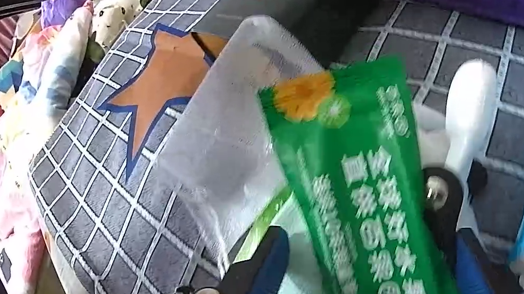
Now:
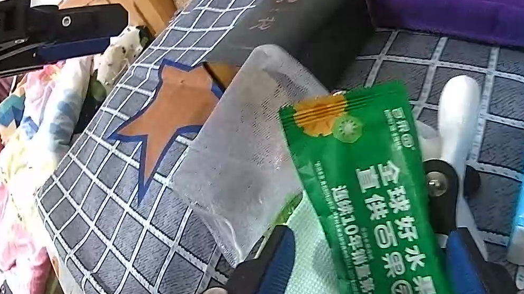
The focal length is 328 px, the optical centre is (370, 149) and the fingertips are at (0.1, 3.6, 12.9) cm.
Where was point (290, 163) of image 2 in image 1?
[273, 148]
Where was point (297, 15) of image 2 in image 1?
out of view
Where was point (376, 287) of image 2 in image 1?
[360, 291]
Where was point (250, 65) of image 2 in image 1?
[238, 39]
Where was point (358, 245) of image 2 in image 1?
[341, 242]
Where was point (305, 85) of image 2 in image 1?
[299, 62]
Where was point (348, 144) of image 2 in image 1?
[334, 129]
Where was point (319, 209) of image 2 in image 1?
[301, 201]
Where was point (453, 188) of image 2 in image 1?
[454, 195]
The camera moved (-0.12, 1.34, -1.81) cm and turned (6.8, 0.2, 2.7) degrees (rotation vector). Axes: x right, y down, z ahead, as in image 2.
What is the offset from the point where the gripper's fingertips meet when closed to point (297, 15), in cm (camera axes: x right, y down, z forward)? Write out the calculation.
In image 1: out of view, so can't triangulate
Depth by eye: about 20.4 cm
Right of the camera: about -4.9 cm
Down from the camera: about -9.1 cm
From the fingertips = (right, down, depth) - fingertips = (-4.9, -9.1, 20.4) - (0.1, 3.6, 12.9) = (-5.0, -12.7, 7.5) cm
Between the fingers? no
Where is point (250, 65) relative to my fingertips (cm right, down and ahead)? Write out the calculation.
In image 1: (238, 39)
Lens distortion: too large to triangulate
Depth by eye: about 16.9 cm
Right of the camera: about -6.7 cm
Down from the camera: about -4.7 cm
From the fingertips = (right, down, depth) - fingertips = (-6.7, -4.7, 16.9) - (0.1, 3.6, 12.9) = (-6.8, -8.3, 4.0) cm
Between the fingers? no
